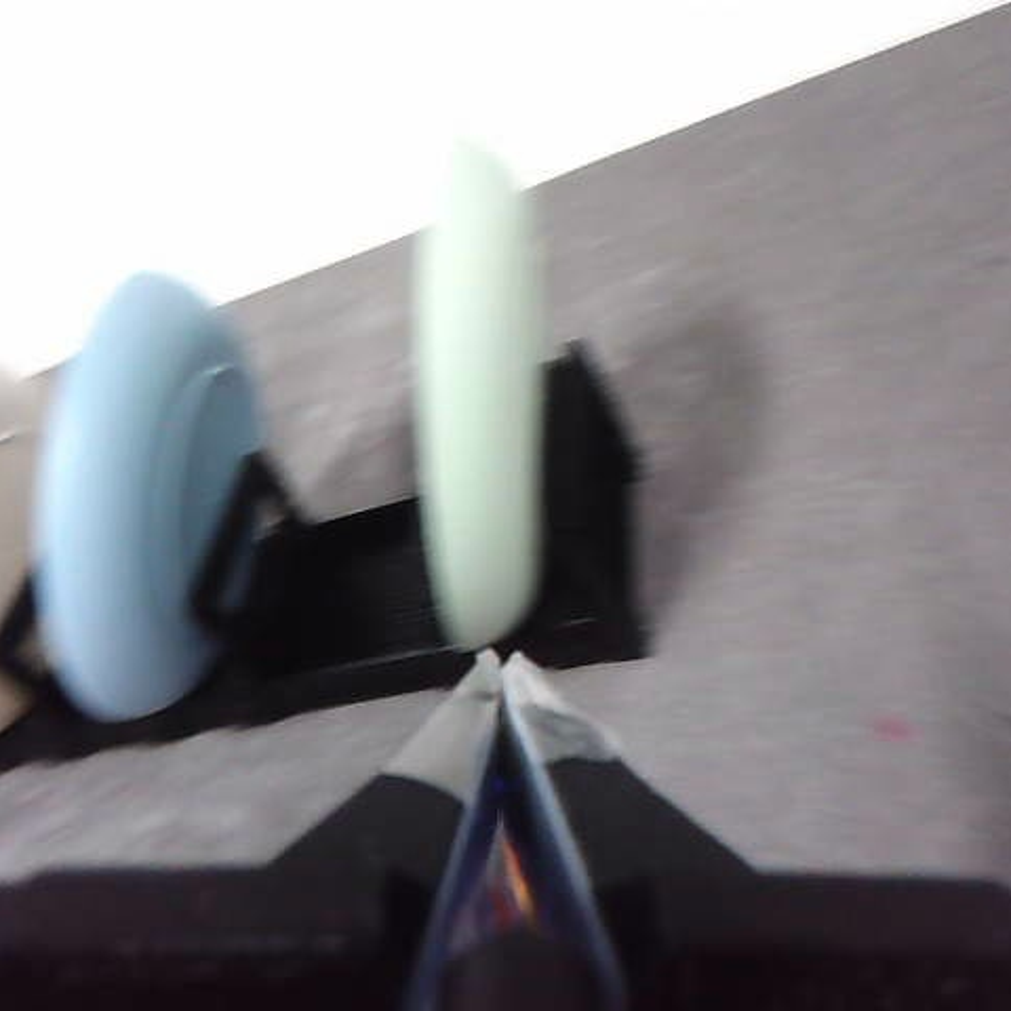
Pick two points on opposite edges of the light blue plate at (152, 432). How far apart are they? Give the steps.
Physical size ≈ 17.1 cm
Edges: (88, 712), (187, 292)
Size in pixels = sqrt((187 - 88)^2 + (712 - 292)^2) = 432 px
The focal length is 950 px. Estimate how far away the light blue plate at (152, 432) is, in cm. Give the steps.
Distance = focal length * physical size / size in pixels = 950 * 17.1 / 432 = 37.6 cm
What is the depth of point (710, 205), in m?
0.606
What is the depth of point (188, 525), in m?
0.391
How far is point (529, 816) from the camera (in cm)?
10.0
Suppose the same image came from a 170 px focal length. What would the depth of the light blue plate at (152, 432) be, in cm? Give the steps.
Distance = focal length * physical size / size in pixels = 170 * 17.1 / 432 = 6.7 cm
